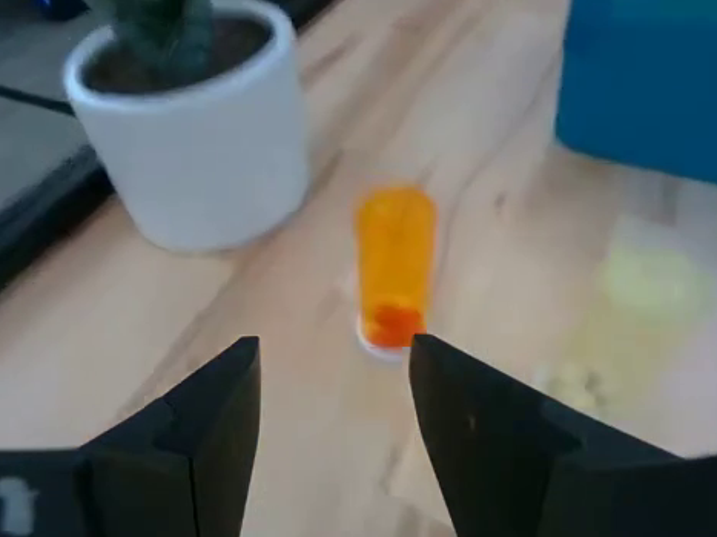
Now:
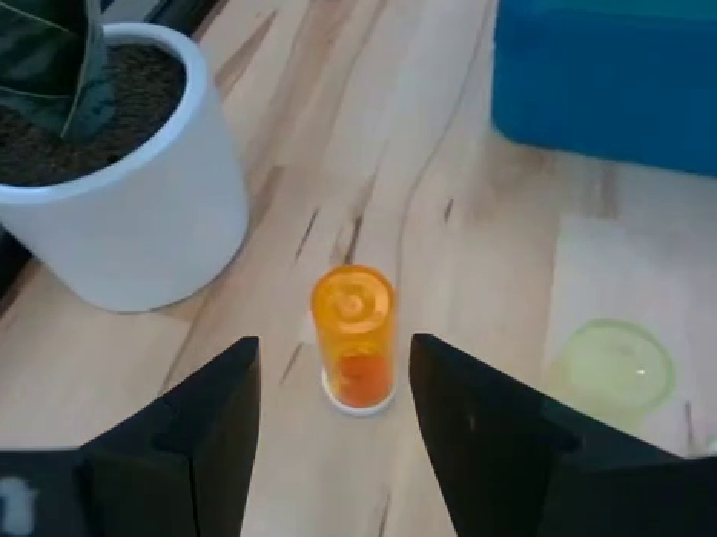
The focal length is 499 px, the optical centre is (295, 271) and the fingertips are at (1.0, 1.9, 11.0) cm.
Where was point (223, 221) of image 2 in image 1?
[283, 177]
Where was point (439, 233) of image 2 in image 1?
[489, 222]
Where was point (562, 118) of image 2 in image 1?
[624, 127]
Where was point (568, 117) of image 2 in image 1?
[630, 125]
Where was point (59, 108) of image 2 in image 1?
[161, 38]
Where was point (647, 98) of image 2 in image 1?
[710, 107]
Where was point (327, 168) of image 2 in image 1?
[388, 156]
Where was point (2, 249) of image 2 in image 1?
[89, 182]
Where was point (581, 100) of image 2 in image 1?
[643, 107]
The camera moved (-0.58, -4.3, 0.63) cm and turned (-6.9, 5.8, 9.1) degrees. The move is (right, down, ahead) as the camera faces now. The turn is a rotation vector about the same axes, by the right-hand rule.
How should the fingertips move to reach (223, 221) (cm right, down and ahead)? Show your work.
Match in image 1: (283, 177)
Lens distortion: small
With the camera's turn undone = (283, 177) rotated by (6.9, -5.8, -9.1) degrees = (211, 119)
Disparity in y = 119 - 221 = -102 px
Pixels from centre = 119 - 271 = -152 px
Depth = (focal length * move down - pixels from centre * move ahead) / disparity = (499 * (-4.3) - (-152) * 0.63) / (-102) = (-2145.7 - (-95.76)) / (-102) = -2049.94 / (-102) = 20.1 cm
Right of the camera = (x - centre x) * depth / focal length = (223 - 295) * 20.1 / 499 = -2.9 cm
Down from the camera = (y - centre y) * depth / focal length = (221 - 271) * 20.1 / 499 = -2.0 cm
Offset = (right, down, depth) - fingertips = (-2.9, -2.0, 20.1) - (1.0, 1.9, 11.0) = (-3.9, -3.9, 9.1) cm
Would closing now pinch that exact spot? no
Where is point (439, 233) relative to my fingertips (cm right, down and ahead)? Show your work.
Match in image 1: (489, 222)
Lens distortion: small
With the camera's turn undone = (489, 222) rotated by (6.9, -5.8, -9.1) degrees = (422, 137)
Disparity in y = 137 - 233 = -96 px
Pixels from centre = 137 - 271 = -134 px
Depth = (focal length * move down - pixels from centre * move ahead) / disparity = (499 * (-4.3) - (-134) * 0.63) / (-96) = (-2145.7 - (-84.42)) / (-96) = -2061.28 / (-96) = 21.5 cm
Right of the camera = (x - centre x) * depth / focal length = (439 - 295) * 21.5 / 499 = 6.2 cm
Down from the camera = (y - centre y) * depth / focal length = (233 - 271) * 21.5 / 499 = -1.6 cm
Offset = (right, down, depth) - fingertips = (6.2, -1.6, 21.5) - (1.0, 1.9, 11.0) = (5.2, -3.5, 10.5) cm
Would closing now pinch that exact spot? no
